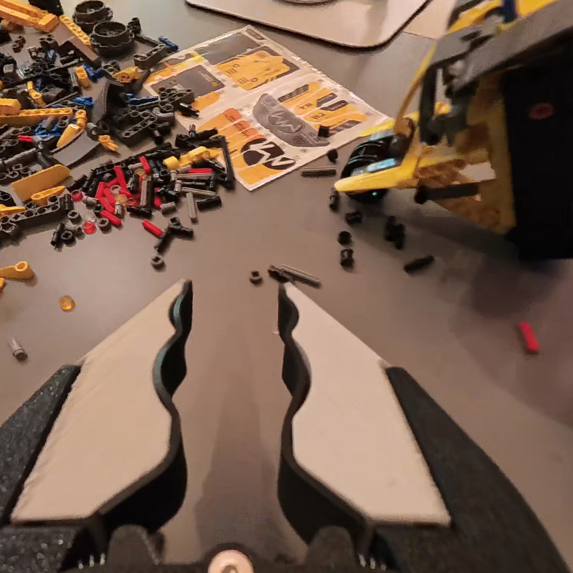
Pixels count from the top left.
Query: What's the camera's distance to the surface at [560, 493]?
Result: 17.0 centimeters
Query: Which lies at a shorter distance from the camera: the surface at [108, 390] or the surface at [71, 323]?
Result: The surface at [108, 390]
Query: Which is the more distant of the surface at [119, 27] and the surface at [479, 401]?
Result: The surface at [119, 27]
